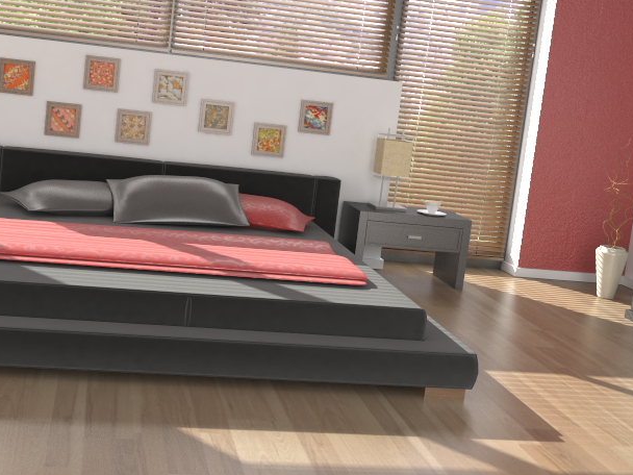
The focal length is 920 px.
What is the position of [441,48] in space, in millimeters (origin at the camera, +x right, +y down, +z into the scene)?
(839, -1265, 6152)

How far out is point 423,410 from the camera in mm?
3386

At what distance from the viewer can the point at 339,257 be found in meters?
4.19

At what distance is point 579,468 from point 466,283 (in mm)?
2842

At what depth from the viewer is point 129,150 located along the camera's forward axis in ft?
18.0

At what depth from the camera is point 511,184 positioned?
6378 mm

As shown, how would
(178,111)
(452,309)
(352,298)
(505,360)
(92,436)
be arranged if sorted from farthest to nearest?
(178,111) > (452,309) > (505,360) > (352,298) > (92,436)

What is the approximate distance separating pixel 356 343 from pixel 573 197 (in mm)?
3311

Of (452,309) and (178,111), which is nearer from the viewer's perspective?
(452,309)

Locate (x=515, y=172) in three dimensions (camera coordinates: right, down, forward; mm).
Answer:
(1372, -450, 6394)

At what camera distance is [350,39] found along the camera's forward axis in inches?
234

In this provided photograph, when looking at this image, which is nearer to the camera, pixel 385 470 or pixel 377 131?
pixel 385 470

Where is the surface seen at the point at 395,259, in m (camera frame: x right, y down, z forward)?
(0.53, 0.15, 6.32)

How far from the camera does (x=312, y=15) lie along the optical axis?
592 centimetres

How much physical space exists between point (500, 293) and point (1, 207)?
2.94 m

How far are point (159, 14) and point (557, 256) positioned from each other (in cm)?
310

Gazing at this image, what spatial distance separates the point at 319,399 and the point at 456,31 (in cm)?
347

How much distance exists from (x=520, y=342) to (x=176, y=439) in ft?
7.27

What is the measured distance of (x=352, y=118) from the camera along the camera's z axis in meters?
5.76

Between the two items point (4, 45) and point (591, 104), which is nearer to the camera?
point (4, 45)

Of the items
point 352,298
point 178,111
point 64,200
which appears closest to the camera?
point 352,298

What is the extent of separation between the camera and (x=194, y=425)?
117 inches

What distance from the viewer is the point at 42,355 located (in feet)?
10.4
